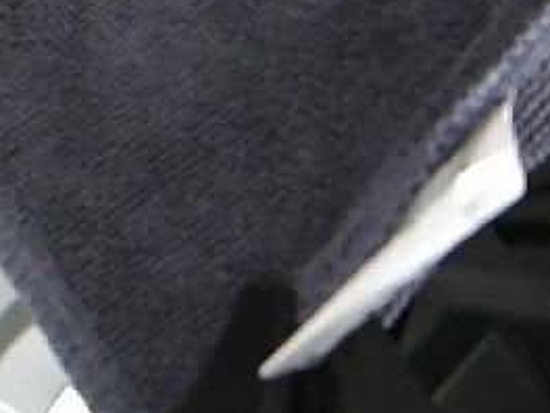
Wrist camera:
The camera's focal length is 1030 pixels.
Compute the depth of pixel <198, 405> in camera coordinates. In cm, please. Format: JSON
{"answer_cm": 9.2}
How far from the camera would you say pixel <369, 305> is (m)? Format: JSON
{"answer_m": 0.103}
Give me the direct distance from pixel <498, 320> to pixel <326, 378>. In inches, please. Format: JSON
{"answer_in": 11.9}
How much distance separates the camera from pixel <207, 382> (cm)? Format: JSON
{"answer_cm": 9.6}
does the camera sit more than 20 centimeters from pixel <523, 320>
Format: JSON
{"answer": true}
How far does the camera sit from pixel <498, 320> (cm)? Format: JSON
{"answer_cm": 39.0}
